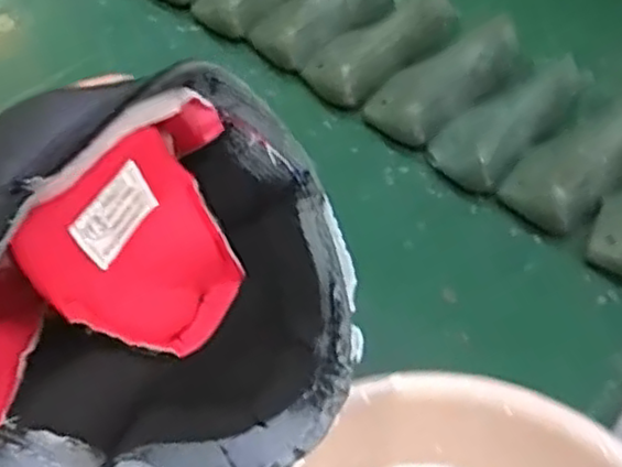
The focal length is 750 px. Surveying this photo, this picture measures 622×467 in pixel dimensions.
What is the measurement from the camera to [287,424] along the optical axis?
32.8 centimetres

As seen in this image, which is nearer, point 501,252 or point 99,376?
point 99,376

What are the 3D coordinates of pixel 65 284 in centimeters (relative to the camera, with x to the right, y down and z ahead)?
(-8.8, 1.8, 27.2)

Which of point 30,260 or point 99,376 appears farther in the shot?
point 99,376

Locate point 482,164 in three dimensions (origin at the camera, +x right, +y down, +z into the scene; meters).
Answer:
(0.163, -0.065, 0.712)

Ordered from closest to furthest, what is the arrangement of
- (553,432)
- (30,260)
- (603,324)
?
(30,260) < (553,432) < (603,324)

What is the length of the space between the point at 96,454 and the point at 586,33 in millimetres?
885

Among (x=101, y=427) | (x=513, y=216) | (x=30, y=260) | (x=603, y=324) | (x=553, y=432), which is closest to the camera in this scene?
(x=30, y=260)

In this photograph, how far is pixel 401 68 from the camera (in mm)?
812

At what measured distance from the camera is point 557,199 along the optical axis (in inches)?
26.36

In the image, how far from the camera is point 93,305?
281 millimetres

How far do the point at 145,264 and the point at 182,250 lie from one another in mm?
18

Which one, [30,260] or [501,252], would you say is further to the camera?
[501,252]

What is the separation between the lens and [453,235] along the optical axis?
70.3 cm

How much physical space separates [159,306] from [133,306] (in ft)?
0.04

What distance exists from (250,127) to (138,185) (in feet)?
0.17

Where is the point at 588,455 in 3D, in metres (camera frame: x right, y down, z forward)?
(0.157, 0.125, 0.421)

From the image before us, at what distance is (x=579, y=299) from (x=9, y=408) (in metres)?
0.52

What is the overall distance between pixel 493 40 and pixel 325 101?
189 millimetres

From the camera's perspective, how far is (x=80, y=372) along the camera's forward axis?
291mm

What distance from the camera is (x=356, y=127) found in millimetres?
797

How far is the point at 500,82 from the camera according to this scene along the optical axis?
0.78 m

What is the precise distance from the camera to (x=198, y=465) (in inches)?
11.83
